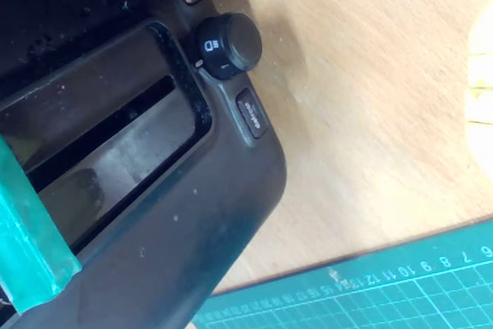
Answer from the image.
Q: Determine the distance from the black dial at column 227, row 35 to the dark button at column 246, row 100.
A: 50 mm
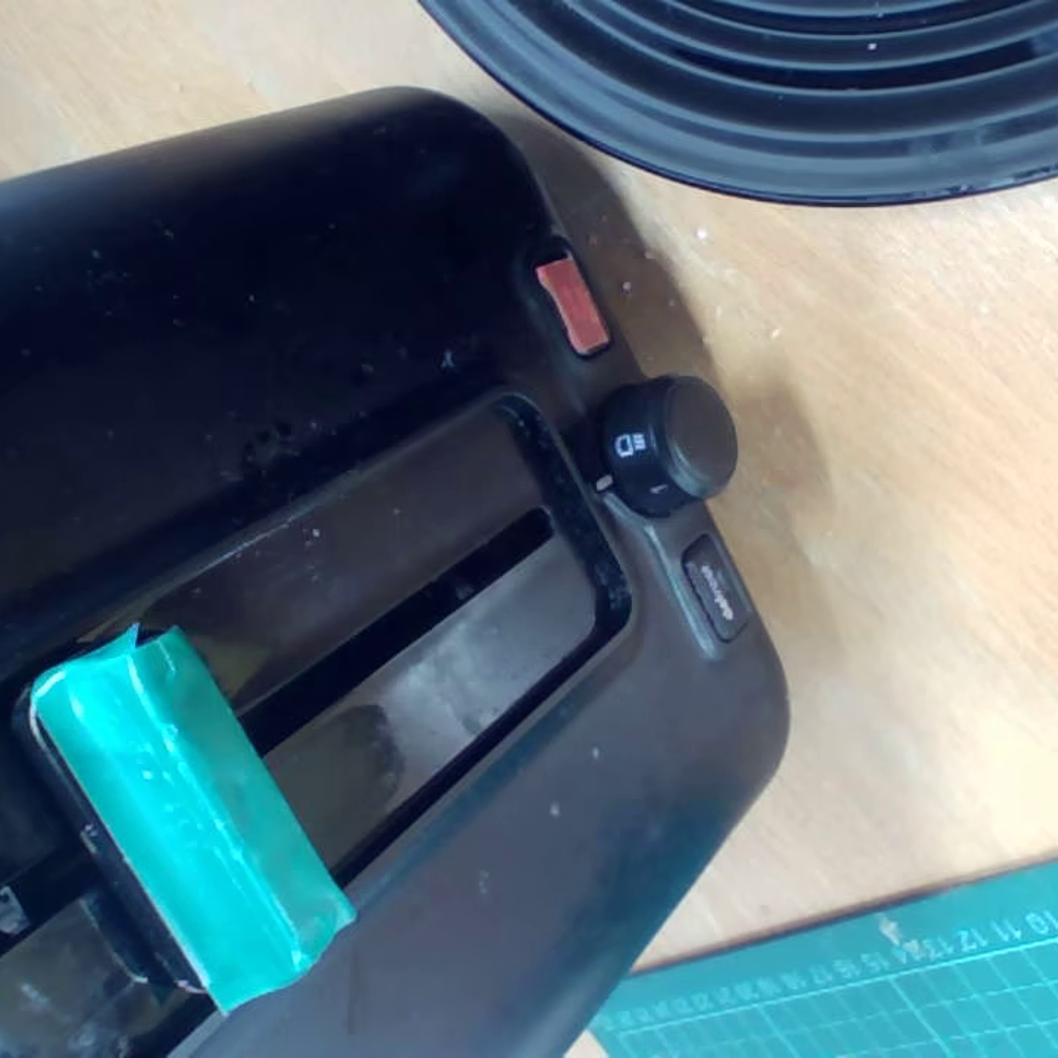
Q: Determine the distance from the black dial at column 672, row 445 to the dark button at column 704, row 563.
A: 47 mm
